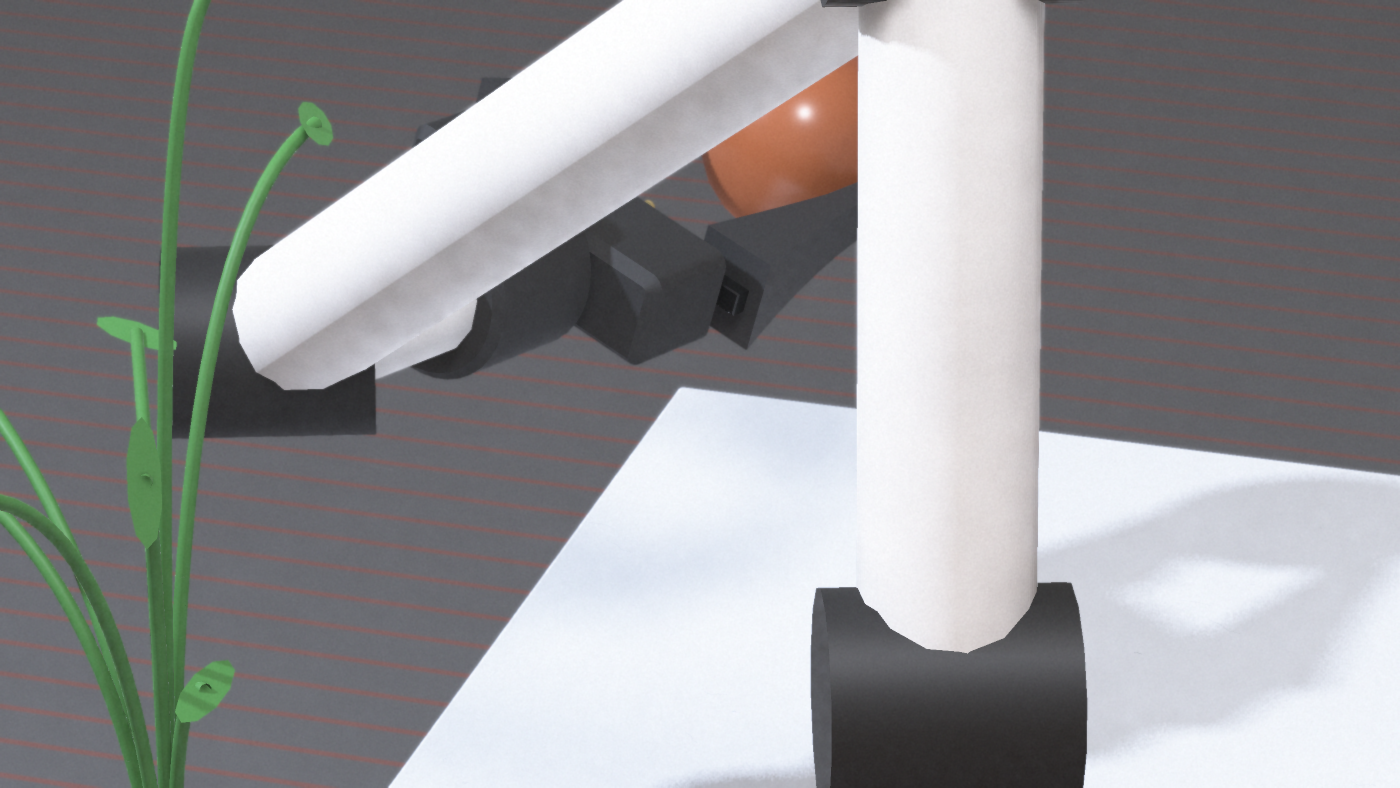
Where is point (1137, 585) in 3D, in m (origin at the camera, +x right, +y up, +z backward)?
(0.158, -0.069, -1.731)

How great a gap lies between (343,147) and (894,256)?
114.37 inches

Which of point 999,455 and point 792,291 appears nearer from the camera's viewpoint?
point 999,455

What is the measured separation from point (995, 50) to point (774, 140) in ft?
1.516

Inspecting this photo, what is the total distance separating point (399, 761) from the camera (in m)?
3.075

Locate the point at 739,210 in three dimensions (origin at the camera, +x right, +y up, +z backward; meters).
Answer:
(0.014, 0.063, -1.661)

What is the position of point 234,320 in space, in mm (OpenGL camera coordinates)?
(-141, 22, -1453)

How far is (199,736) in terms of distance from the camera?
310.4cm

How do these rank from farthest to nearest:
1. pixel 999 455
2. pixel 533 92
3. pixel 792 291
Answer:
pixel 792 291 → pixel 533 92 → pixel 999 455

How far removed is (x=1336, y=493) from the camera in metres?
1.804

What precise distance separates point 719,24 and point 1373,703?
0.510 meters

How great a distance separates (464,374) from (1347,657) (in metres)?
0.349

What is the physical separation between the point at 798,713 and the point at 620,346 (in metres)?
0.163

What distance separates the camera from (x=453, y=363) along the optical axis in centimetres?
153.4

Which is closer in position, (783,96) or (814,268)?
(783,96)

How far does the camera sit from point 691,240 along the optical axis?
1.562 metres

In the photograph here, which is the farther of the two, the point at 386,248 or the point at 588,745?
the point at 588,745

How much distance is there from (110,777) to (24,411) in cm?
58.1

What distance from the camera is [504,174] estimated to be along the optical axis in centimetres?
132.8

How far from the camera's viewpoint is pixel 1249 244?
3889mm

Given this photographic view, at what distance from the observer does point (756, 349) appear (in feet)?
12.093

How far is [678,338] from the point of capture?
1561 mm

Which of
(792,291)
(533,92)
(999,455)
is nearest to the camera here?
(999,455)
